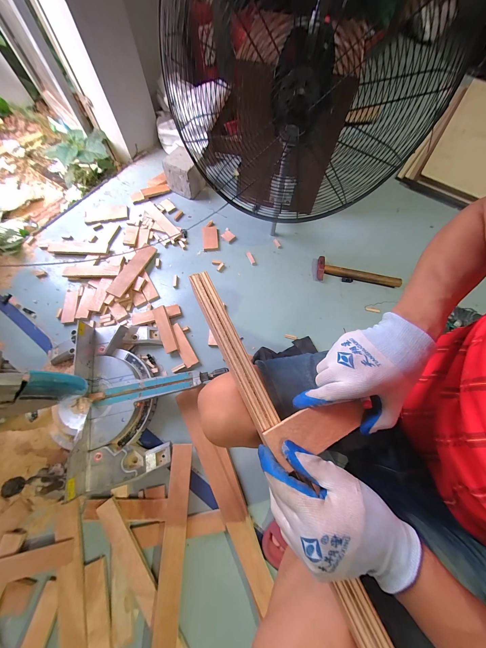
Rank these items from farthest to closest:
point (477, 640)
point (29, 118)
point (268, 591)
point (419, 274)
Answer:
1. point (29, 118)
2. point (268, 591)
3. point (419, 274)
4. point (477, 640)

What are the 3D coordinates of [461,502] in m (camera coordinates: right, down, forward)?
(0.291, 0.238, 0.291)

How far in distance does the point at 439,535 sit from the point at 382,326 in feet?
1.066

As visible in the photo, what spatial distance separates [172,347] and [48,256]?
2.357 ft

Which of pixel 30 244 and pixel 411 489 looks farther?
pixel 30 244

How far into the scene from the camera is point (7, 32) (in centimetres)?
108.8

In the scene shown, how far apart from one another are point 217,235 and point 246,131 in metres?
0.450

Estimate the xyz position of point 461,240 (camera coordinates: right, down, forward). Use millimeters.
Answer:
(301, -114, 300)

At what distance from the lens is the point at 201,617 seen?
0.578 meters

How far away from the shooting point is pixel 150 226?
1058 millimetres

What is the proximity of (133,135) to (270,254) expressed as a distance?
95.1cm

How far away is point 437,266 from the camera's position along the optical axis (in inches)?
12.11

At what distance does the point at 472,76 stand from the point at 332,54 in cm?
135.1

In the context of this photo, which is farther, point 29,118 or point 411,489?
point 29,118

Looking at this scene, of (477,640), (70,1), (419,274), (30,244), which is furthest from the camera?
(30,244)

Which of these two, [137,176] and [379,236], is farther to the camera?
[137,176]

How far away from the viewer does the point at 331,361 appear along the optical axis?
0.979 ft

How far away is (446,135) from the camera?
3.467 ft

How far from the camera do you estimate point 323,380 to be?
0.297 m

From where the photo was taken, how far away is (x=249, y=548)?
618 millimetres

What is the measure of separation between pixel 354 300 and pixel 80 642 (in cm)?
131.6

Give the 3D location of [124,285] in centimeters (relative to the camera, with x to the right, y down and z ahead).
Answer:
(-48.0, -15.5, 88.4)

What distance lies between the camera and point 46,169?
1217mm
